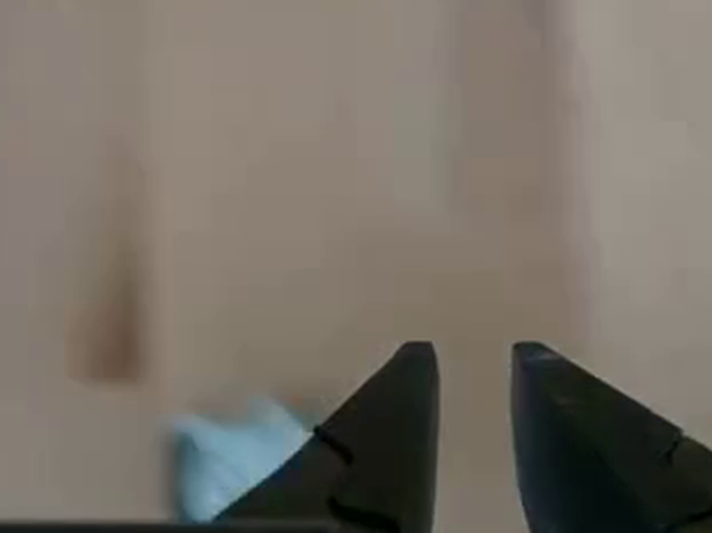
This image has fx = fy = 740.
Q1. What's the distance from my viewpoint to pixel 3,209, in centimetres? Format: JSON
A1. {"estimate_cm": 17.4}

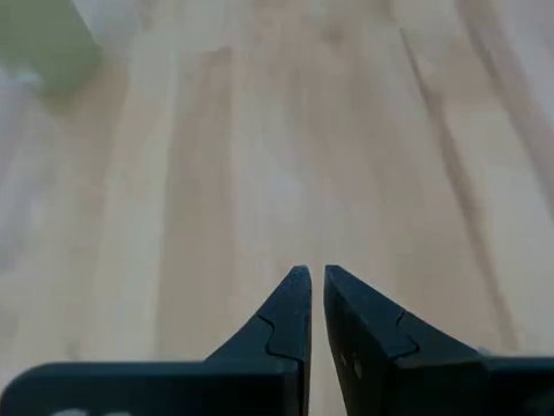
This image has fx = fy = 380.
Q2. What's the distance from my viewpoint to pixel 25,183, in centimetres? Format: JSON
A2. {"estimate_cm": 28.9}

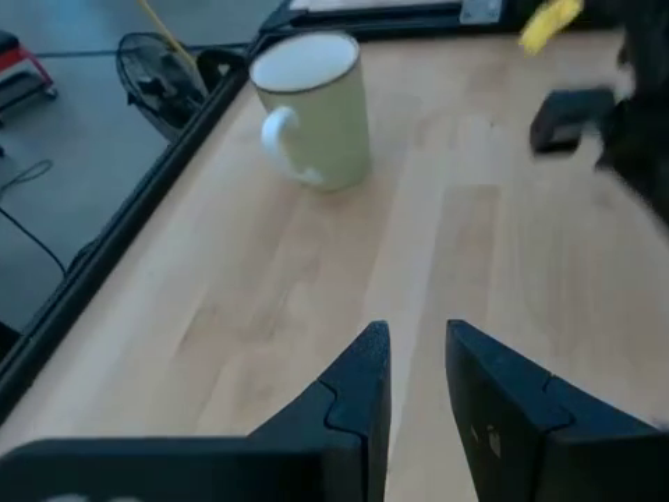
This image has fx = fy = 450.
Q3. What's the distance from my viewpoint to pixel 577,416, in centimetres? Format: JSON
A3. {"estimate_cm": 5.9}

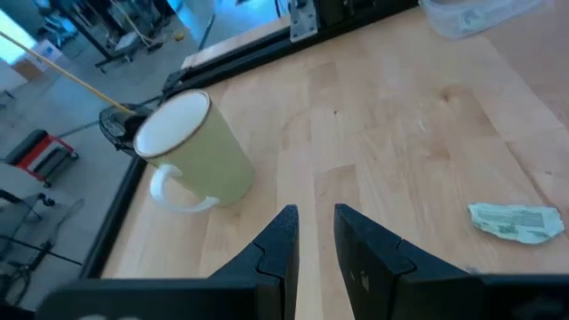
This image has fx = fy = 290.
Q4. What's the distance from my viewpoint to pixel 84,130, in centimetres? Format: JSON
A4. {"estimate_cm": 307.2}

